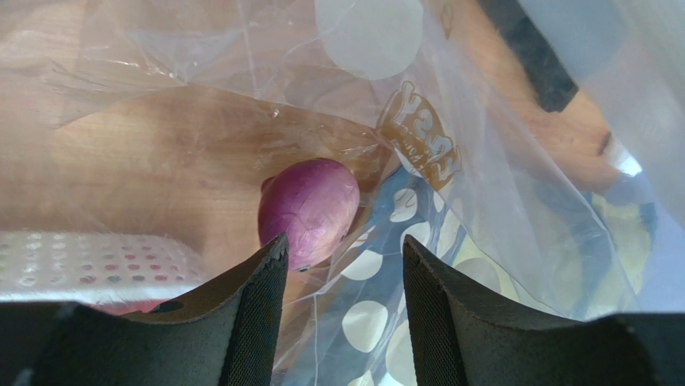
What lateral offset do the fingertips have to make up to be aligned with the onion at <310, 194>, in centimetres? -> 2.2 left
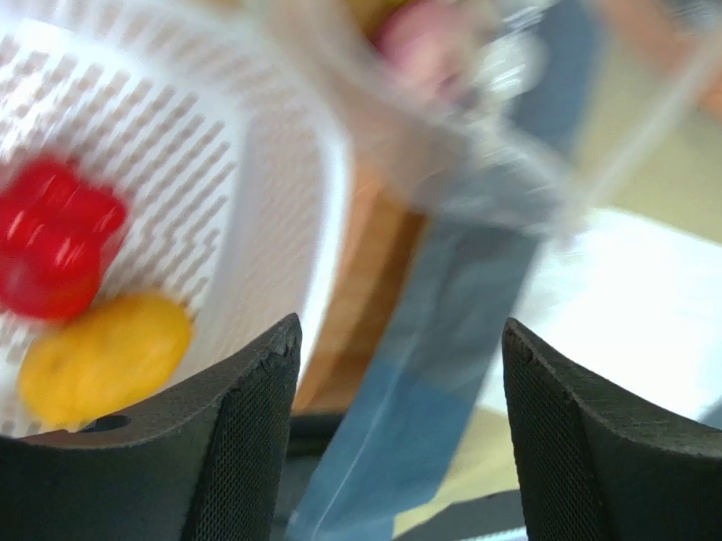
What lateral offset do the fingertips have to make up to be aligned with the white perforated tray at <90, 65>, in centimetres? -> 16.2 left
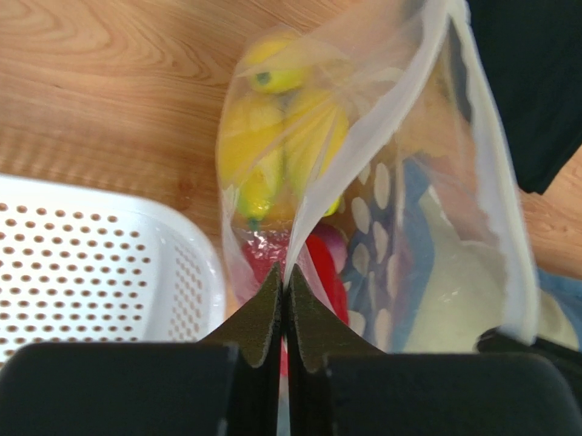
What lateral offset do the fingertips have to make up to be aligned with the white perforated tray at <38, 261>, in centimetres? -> 18.8 left
